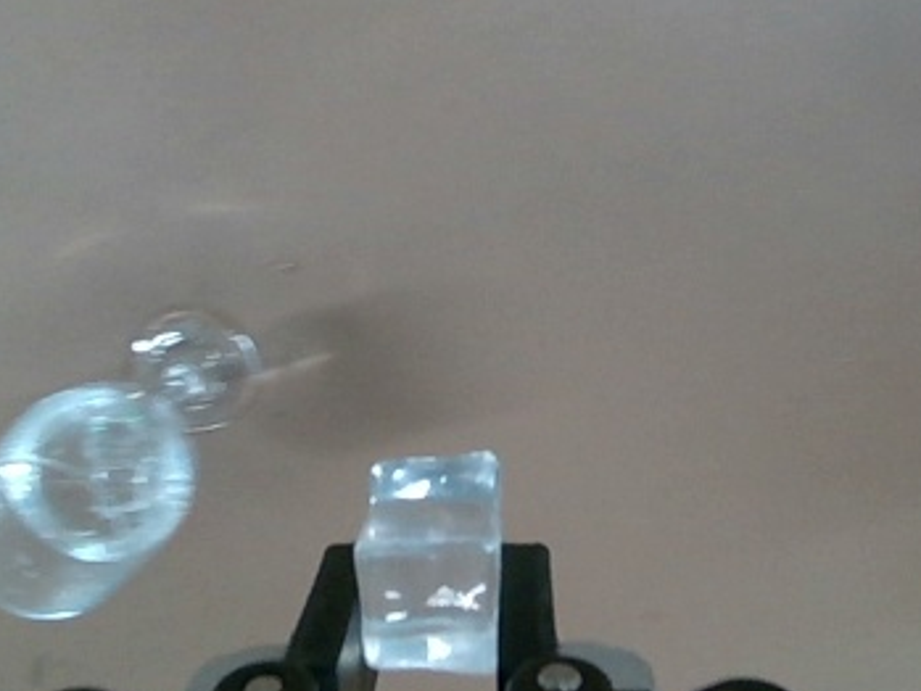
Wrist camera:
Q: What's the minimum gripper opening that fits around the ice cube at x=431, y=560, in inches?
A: 0.8
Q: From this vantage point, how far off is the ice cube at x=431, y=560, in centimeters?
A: 14.6
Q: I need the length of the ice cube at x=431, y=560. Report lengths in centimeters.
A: 3.2
